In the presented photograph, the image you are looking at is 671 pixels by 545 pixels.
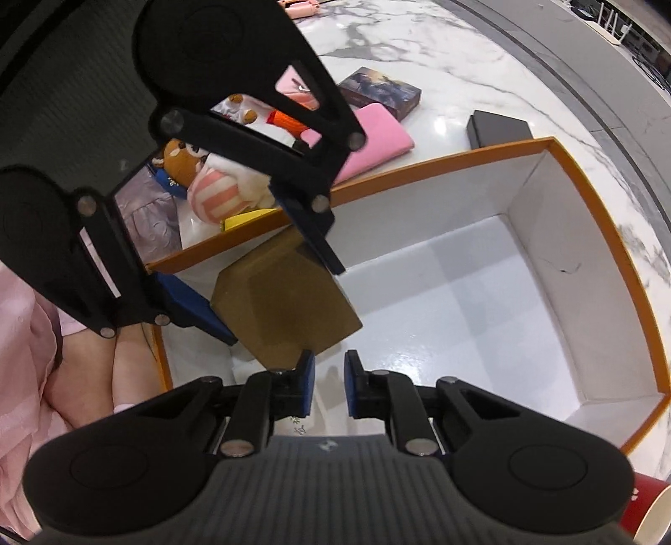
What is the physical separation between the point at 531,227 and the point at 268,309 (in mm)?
234

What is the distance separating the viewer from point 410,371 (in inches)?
9.45

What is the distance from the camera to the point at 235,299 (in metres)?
0.161

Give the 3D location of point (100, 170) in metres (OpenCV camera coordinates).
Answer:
(-0.070, -0.034, 0.071)

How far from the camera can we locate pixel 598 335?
0.185 m

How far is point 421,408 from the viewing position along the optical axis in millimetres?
74

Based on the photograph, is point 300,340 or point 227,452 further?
point 300,340

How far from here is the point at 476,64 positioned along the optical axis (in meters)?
0.369

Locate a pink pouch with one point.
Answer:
(373, 138)

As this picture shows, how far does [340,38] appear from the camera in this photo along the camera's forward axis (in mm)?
405

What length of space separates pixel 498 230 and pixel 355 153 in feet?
0.518

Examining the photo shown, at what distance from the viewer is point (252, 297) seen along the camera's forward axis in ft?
0.530

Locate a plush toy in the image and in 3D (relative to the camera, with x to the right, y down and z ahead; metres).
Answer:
(218, 189), at (-0.095, -0.077, 0.241)

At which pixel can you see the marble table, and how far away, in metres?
(482, 63), 0.371 metres

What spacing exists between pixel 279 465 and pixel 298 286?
0.384ft

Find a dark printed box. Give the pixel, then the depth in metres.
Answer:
[380,90], 0.317 metres

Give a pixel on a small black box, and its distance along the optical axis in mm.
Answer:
[499, 128], 277 mm

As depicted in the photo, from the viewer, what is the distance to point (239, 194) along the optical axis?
24.8cm

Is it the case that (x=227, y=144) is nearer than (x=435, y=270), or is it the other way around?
(x=227, y=144)

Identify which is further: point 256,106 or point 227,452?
point 256,106

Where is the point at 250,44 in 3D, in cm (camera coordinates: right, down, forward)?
(-2.3, -6.6, 6.7)

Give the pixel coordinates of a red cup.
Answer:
(648, 509)

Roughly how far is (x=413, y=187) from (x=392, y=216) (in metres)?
0.030
